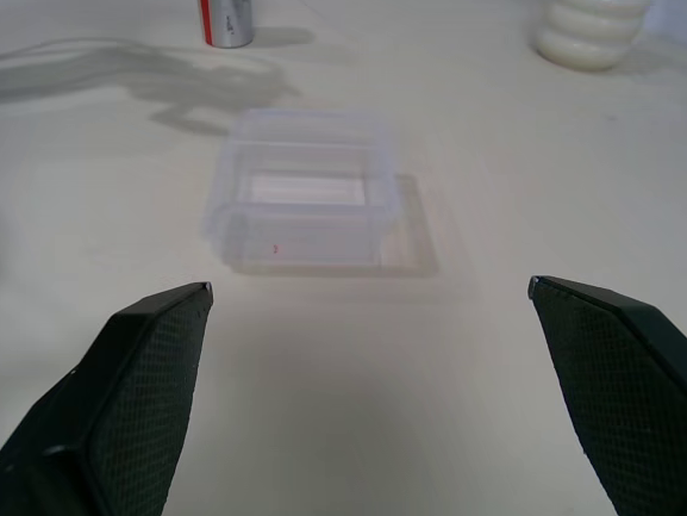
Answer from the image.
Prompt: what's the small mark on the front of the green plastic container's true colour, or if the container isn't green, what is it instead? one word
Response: clear

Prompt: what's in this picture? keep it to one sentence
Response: a clear plastic container sits on a white surface between two dark gripper fingers, with part of a can and a white ribbed object at the top edge.

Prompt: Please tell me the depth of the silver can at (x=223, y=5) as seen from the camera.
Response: Estimated at 44 centimeters.

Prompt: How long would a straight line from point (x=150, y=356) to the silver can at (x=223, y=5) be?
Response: That's roughly 46 centimeters.

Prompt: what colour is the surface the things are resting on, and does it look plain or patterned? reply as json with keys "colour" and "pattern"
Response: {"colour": "white", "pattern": "plain"}

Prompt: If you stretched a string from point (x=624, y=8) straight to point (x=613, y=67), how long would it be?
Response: About 7 centimeters, straight-line.

